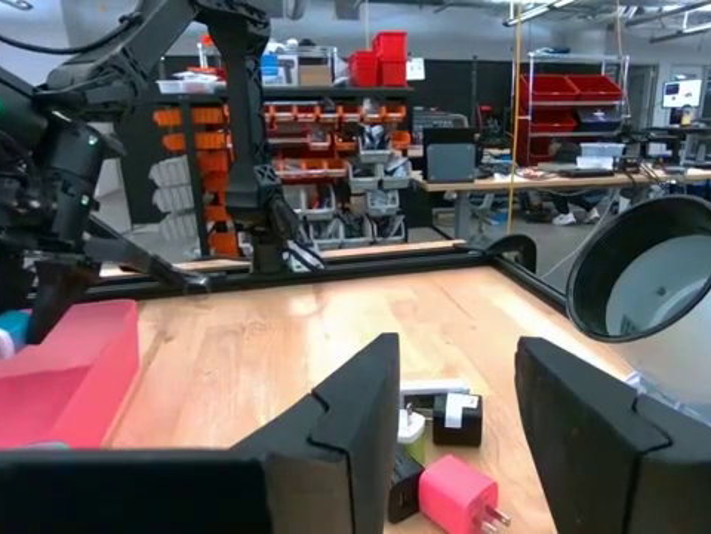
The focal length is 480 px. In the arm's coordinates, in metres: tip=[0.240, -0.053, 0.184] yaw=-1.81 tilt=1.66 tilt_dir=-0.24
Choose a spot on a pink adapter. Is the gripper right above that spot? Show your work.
Pink adapter: pixel (461, 497)
Going straight down, the gripper lands: below the picture
Gap right in the picture ≈ 0.017 m
Gap up in the picture ≈ 0.135 m
Picture right, in the arm's axes = (cos(yaw), sin(yaw)) = (cos(-1.81), sin(-1.81)) = (-0.237, -0.972)
Picture up, in the arm's axes = (-sin(yaw), cos(yaw)) = (0.972, -0.237)
Move = gap right × picture right + gap up × picture up = 0.017 × (-0.237, -0.972) + 0.135 × (0.972, -0.237) = (0.127, -0.049) m
Goal = tip + move = (0.240, -0.053) + (0.127, -0.049) = (0.367, -0.102) m
Distance to move = √(0.127² + (-0.049)²) = 0.136 m
Lined up (within 0.02 m)? 0.136 ≥ 0.02, so no
